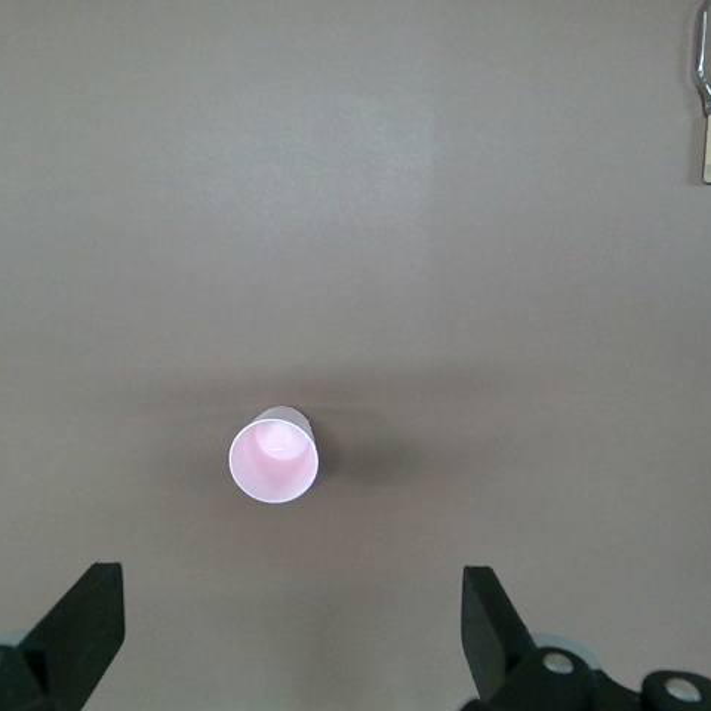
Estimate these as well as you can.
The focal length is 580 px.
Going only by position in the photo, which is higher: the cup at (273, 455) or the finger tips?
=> the cup at (273, 455)
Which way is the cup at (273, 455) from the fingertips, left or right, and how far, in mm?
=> left by 48 millimetres
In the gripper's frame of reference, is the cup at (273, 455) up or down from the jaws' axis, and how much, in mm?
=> down by 65 millimetres
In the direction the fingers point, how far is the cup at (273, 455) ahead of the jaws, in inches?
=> 15.6 inches
